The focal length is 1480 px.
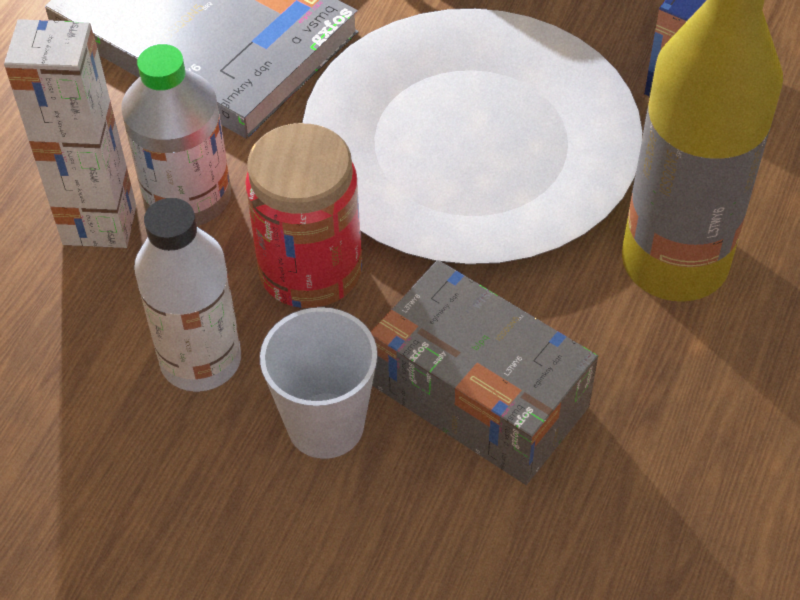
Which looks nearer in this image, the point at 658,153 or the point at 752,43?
the point at 752,43

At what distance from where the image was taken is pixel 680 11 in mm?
1055

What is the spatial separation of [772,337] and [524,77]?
0.936 ft

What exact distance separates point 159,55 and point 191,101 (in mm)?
37

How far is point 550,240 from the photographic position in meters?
1.031

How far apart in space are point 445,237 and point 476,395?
17.0 centimetres

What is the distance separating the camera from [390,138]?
1.104 m

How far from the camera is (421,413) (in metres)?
0.963

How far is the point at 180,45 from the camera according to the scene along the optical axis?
3.727ft

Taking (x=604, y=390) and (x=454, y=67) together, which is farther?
(x=454, y=67)

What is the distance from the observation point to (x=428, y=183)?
42.46 inches

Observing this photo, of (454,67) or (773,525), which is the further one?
(454,67)

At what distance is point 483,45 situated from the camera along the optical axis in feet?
3.773

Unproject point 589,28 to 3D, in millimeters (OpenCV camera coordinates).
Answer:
(151, -216, 1174)

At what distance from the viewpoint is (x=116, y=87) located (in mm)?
1143

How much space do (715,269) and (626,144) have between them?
0.134 metres

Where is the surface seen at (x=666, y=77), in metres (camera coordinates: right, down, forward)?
(0.159, -0.132, 0.879)
